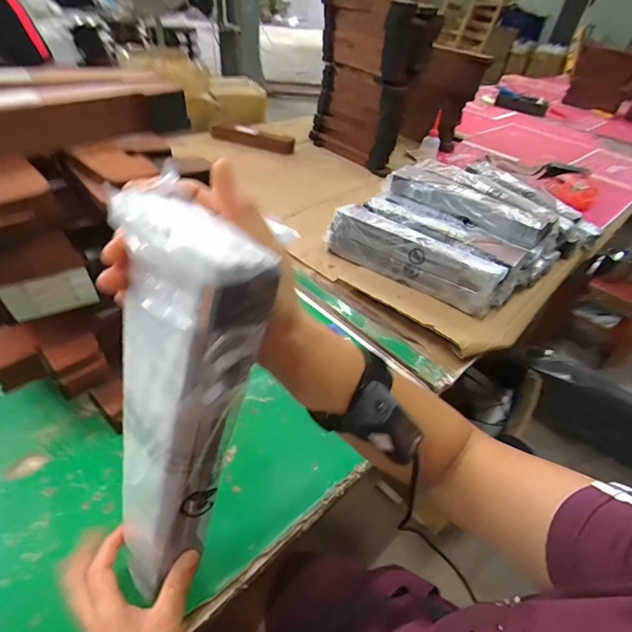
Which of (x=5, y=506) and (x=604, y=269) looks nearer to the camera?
(x=5, y=506)

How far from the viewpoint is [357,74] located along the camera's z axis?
1.105 meters

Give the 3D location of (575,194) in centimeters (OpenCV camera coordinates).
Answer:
(82.6, -38.8, 119.3)

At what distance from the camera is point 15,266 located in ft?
1.418

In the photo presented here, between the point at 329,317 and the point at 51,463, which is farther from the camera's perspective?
the point at 329,317

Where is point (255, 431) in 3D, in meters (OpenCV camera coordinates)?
(-0.082, 0.157, 0.513)

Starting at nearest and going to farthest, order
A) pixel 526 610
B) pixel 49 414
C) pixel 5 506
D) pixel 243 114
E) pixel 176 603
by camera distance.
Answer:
pixel 526 610
pixel 176 603
pixel 5 506
pixel 49 414
pixel 243 114

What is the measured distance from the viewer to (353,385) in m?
0.286

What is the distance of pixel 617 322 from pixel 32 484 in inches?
86.25

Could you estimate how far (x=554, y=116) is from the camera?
2198mm

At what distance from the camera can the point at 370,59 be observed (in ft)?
3.368

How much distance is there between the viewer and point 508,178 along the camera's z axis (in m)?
1.053

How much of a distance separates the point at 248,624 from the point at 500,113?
243.2 centimetres

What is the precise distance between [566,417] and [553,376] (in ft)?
0.457

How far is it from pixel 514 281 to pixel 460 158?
87.9 cm

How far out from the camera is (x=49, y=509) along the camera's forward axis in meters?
0.427

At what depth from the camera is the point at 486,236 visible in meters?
0.801

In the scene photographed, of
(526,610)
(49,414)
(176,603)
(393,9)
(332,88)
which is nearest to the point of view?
(526,610)

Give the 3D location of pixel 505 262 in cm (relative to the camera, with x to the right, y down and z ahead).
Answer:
(37.4, -10.6, 74.0)

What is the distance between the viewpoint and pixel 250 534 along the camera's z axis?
465 mm

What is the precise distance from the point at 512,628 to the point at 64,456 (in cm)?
50.4

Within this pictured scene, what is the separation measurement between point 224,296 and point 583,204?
1.479 metres

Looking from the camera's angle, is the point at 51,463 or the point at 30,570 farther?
the point at 51,463
